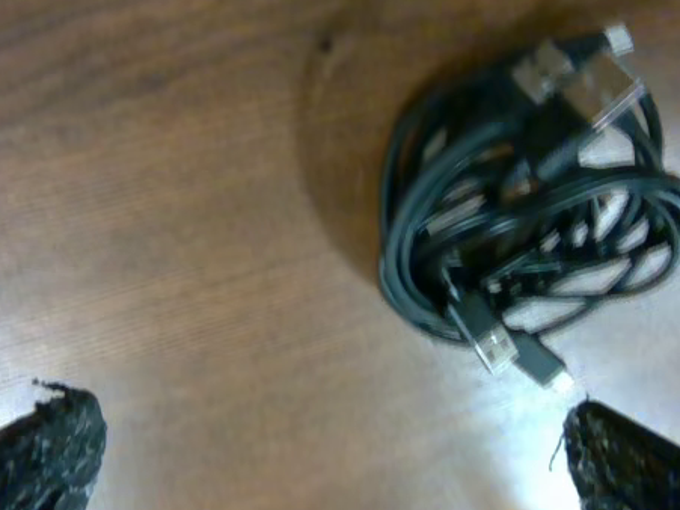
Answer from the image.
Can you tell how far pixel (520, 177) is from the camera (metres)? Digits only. 0.152
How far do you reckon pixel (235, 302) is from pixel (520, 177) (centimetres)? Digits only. 10.1
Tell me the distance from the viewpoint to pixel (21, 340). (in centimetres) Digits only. 15.2
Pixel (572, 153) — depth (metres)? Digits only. 0.121
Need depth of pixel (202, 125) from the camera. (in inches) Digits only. 5.5
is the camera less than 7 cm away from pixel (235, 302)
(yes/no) no
